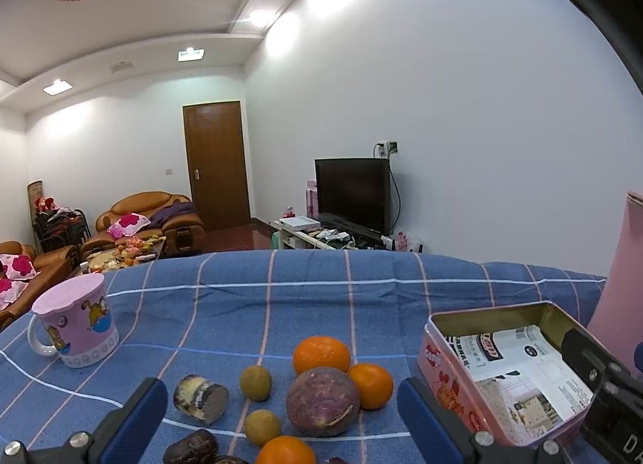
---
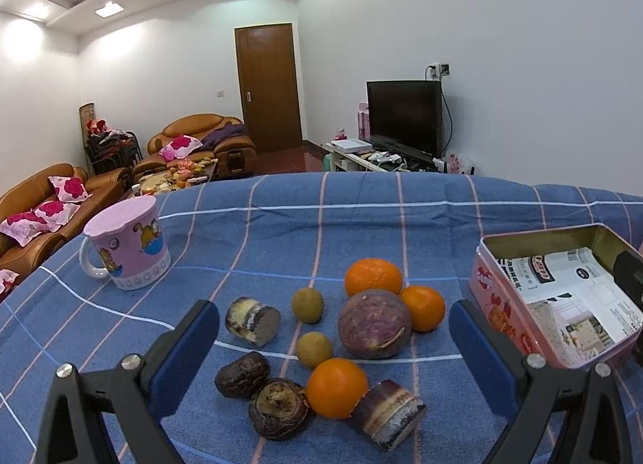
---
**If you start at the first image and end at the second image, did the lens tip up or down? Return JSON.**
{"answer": "down"}

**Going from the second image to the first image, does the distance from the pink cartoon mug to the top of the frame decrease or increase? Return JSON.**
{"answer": "increase"}

